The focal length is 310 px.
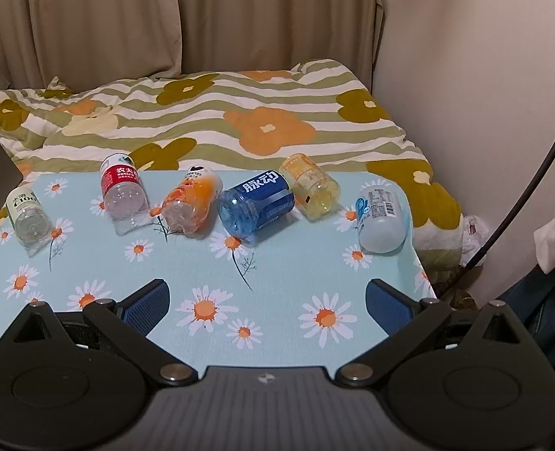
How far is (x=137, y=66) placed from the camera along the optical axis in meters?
1.252

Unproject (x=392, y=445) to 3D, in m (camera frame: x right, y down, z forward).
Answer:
(0.019, 0.036, 0.038)

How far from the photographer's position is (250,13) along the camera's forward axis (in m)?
1.204

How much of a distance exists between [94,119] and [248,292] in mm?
1018

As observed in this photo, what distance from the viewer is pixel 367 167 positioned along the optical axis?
0.657 metres

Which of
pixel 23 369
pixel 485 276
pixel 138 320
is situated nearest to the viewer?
pixel 23 369

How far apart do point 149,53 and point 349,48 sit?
38.92 inches

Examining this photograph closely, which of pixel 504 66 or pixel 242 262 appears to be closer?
pixel 242 262

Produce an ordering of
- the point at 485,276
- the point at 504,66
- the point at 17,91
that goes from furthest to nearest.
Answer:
the point at 17,91 > the point at 485,276 > the point at 504,66

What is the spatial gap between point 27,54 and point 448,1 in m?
1.972

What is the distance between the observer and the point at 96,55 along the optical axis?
3.927 feet

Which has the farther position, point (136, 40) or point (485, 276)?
point (136, 40)

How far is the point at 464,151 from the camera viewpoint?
0.804 metres

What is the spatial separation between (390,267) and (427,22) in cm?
97.9

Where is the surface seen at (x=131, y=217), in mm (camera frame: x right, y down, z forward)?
(-215, -11, 418)

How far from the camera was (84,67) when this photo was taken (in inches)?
49.07

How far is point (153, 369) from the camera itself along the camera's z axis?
0.058 m

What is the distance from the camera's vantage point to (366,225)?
364mm

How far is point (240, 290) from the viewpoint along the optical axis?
347 mm

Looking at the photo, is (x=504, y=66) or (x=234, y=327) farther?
(x=504, y=66)

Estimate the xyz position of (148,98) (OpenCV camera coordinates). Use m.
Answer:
(-0.534, -0.523, 1.119)

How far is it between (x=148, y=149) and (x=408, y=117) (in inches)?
38.83

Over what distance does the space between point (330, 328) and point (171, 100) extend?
1.100m
